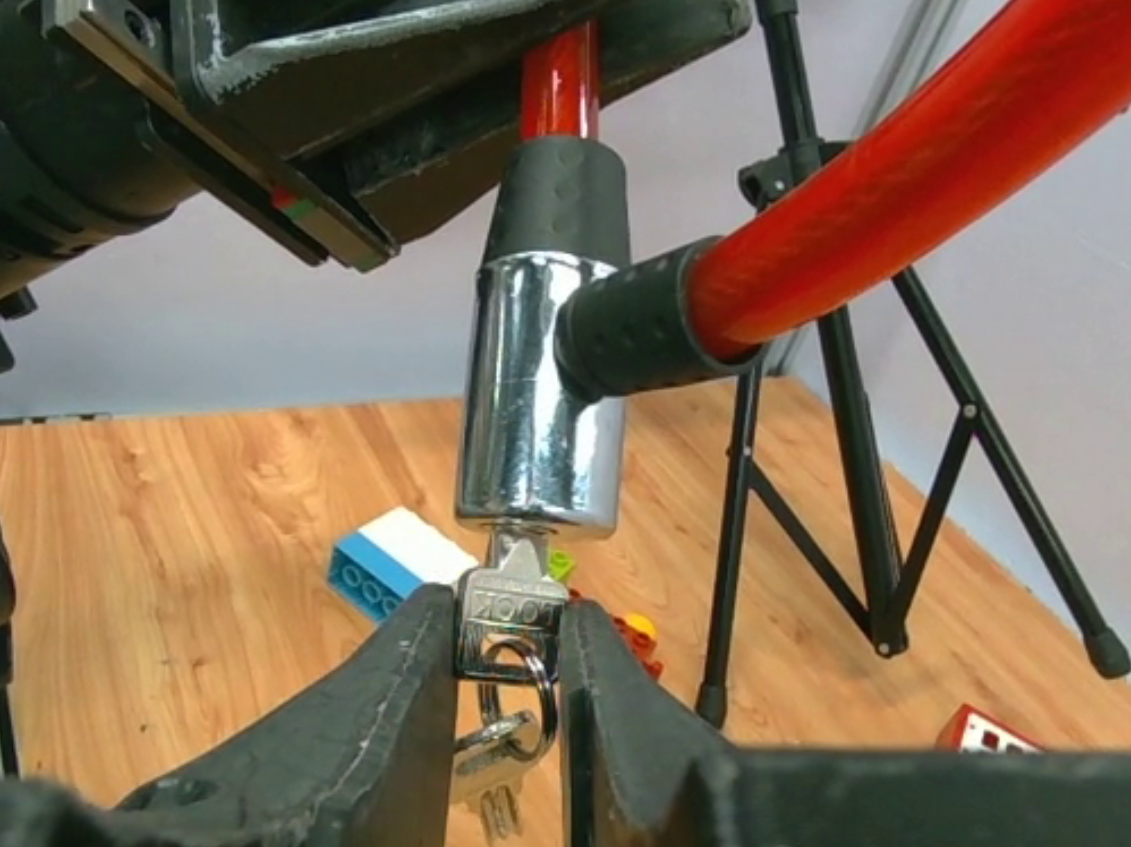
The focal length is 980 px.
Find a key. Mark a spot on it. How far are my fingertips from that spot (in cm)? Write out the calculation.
Where the fingertips would meet: at (506, 610), depth ≈ 14.9 cm
Key: at (511, 601), depth ≈ 13.4 cm
Forward = object depth - fingertip depth = 13.4 - 14.9 = -1.5 cm
Right of the fingertips ≈ 0.1 cm
Down from the fingertips ≈ -0.3 cm
Total distance = √(forward² + right² + down²) = √((-1.5)² + 0.1² + (-0.3)²) = 1.5 cm
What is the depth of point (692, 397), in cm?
86.4
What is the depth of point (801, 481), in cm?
80.4
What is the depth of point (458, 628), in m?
0.133
